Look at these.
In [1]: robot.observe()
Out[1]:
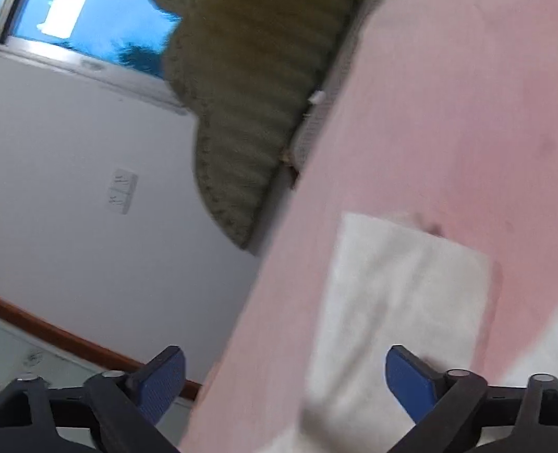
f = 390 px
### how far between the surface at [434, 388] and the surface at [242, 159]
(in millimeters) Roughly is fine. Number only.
1260

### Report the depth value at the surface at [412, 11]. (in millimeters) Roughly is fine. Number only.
372

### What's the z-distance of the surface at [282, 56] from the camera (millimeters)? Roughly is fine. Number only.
1191

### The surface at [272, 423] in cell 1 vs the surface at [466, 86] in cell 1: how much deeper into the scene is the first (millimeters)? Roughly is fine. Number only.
113

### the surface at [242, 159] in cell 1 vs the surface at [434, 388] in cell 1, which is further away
surface at [242, 159] in cell 1

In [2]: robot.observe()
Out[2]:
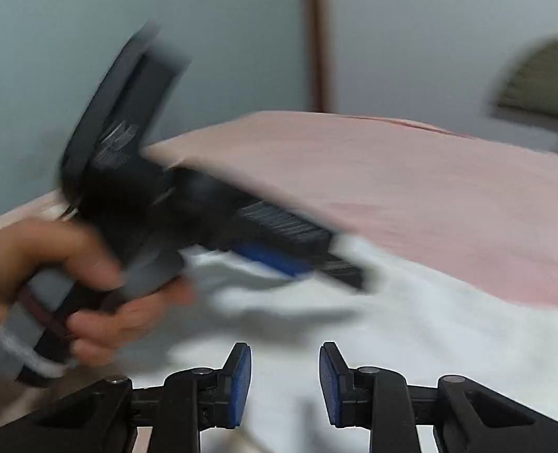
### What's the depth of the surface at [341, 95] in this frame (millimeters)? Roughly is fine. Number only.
1627

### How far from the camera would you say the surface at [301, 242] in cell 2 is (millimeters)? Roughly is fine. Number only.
198

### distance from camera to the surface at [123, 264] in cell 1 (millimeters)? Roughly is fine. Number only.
1470

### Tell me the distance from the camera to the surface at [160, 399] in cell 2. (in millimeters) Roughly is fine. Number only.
80

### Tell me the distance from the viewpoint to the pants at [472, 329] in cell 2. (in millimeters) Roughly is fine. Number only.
224

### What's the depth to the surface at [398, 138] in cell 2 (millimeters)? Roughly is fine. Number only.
644

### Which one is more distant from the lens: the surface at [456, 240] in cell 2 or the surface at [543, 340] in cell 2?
surface at [456, 240] in cell 2

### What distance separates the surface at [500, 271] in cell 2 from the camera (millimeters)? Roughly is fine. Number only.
300

